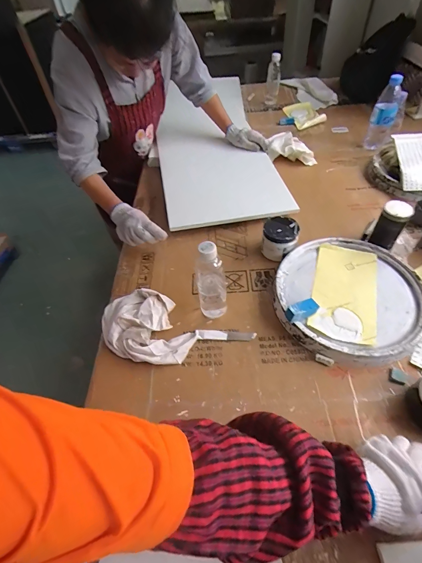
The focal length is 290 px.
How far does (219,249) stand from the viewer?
0.739m

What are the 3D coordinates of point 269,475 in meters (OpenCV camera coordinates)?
(0.051, 0.169, 0.257)

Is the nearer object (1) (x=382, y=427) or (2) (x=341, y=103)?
(1) (x=382, y=427)

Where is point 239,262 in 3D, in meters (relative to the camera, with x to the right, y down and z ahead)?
(0.069, -0.045, 0.708)

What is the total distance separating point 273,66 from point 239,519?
1.331 m

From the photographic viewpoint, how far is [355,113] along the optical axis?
1149 millimetres

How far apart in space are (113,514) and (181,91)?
1.031 m

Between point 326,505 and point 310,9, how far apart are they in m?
2.082

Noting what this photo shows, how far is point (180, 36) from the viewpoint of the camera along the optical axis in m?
0.751

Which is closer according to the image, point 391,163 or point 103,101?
point 103,101

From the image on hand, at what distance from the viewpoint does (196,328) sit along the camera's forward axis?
24.13 inches

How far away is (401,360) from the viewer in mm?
541

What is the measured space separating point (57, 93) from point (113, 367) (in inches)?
24.12

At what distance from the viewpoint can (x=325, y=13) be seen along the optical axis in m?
1.480

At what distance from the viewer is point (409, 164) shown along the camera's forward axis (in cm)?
81.0

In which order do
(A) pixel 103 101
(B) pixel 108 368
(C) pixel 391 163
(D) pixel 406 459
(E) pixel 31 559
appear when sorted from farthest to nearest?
1. (C) pixel 391 163
2. (A) pixel 103 101
3. (B) pixel 108 368
4. (D) pixel 406 459
5. (E) pixel 31 559

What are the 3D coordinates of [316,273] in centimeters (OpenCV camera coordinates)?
(23.3, -1.7, 64.8)

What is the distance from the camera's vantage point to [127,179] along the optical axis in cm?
107.2

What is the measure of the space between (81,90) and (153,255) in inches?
15.76

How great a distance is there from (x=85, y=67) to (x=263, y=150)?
21.32 inches

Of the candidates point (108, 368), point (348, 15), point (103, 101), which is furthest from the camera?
point (348, 15)

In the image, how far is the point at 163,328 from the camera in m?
0.587

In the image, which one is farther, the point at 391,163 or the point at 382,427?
the point at 391,163
